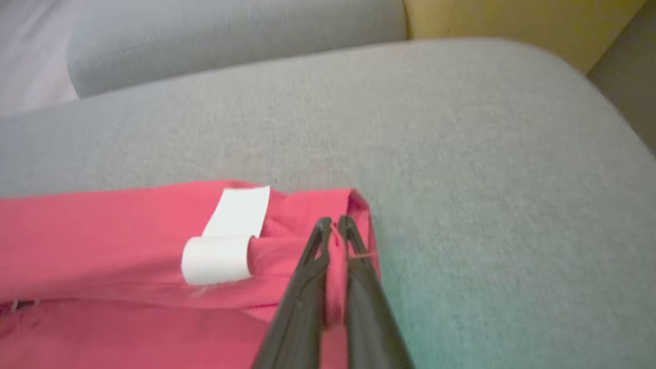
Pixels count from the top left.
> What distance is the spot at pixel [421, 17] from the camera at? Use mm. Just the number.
400
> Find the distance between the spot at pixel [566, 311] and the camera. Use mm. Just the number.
127
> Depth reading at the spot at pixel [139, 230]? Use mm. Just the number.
140
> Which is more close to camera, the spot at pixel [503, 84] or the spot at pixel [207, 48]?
spot at pixel [503, 84]
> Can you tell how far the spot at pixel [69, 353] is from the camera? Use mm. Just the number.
127
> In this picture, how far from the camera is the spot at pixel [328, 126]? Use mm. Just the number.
207
